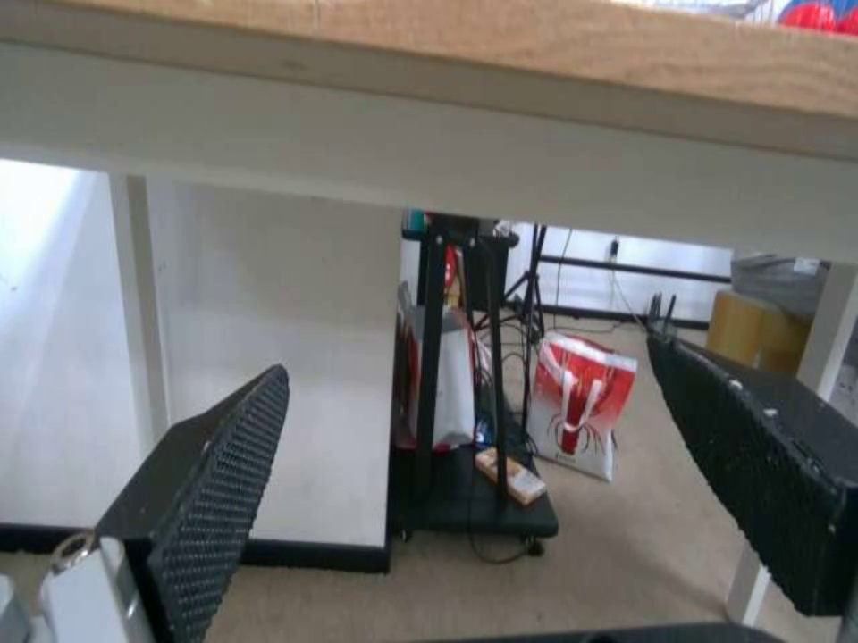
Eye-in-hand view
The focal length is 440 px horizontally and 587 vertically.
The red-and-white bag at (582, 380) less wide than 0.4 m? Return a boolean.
True
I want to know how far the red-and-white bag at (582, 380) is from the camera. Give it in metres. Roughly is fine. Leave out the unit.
1.3
